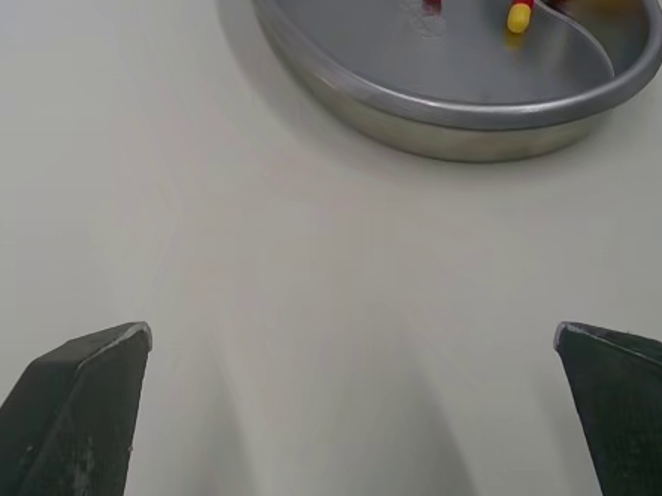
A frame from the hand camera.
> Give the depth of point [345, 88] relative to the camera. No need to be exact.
In this image, the depth of point [345, 88] is roughly 17 centimetres.
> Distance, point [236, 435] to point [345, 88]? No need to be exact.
The distance of point [236, 435] from point [345, 88] is about 10 centimetres.
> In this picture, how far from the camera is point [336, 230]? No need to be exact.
The photo places point [336, 230] at a depth of 16 centimetres.
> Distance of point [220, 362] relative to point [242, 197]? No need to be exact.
Straight-line distance, point [242, 197] to point [220, 362]: 5 centimetres.
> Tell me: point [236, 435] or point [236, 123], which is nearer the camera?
Of the two, point [236, 435] and point [236, 123], the one nearest the camera is point [236, 435].
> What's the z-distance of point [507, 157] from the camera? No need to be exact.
Looking through the camera, point [507, 157] is about 18 centimetres away.
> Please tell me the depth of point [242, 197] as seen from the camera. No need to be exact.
Along the camera's viewing axis, point [242, 197] is 17 centimetres out.
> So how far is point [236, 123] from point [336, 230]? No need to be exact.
A string stretched from point [236, 123] to point [336, 230] would measure 5 centimetres.
